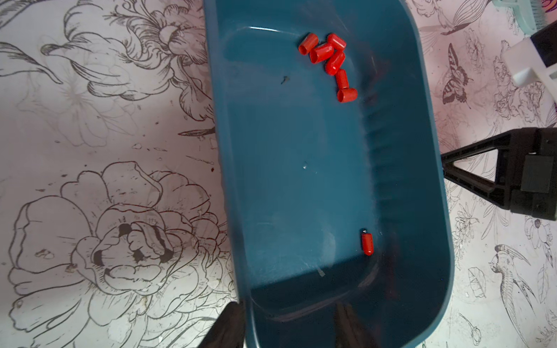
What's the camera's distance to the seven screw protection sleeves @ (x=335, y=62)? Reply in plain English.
The seven screw protection sleeves @ (x=335, y=62) appears at a camera distance of 212 mm.
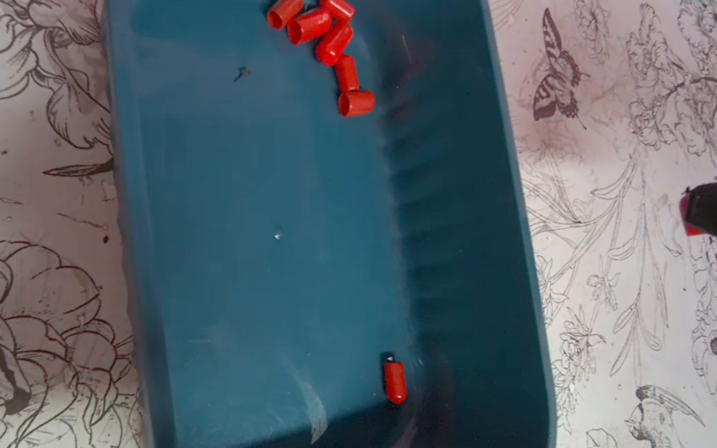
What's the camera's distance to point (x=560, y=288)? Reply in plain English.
Point (x=560, y=288) appears at a camera distance of 348 mm.
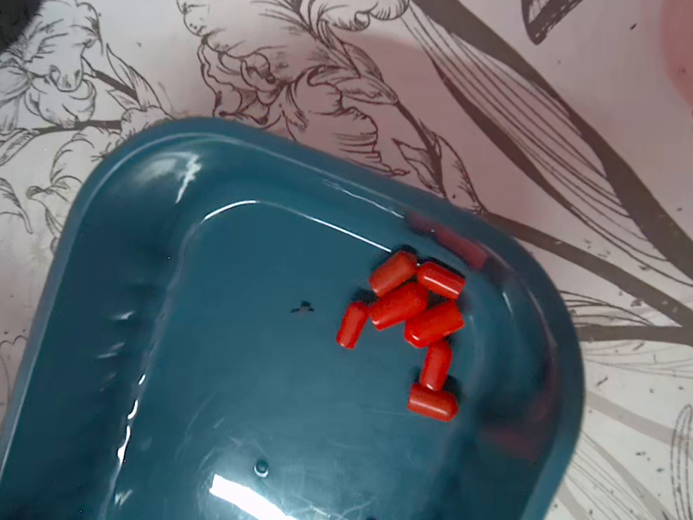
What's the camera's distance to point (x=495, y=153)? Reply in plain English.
Point (x=495, y=153) appears at a camera distance of 198 mm.
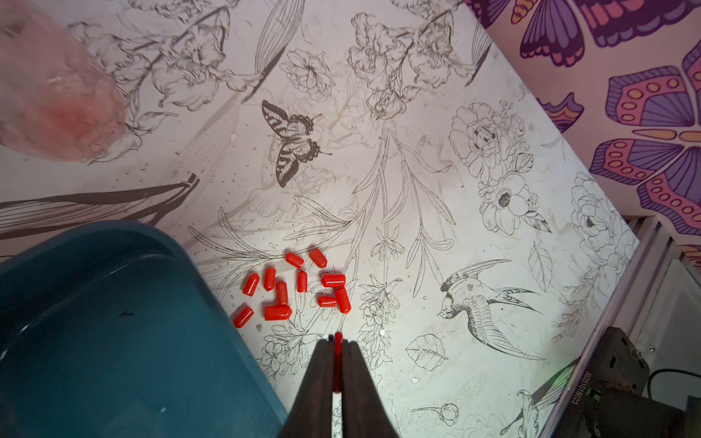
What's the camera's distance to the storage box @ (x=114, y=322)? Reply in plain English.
The storage box @ (x=114, y=322) appears at a camera distance of 192 mm.
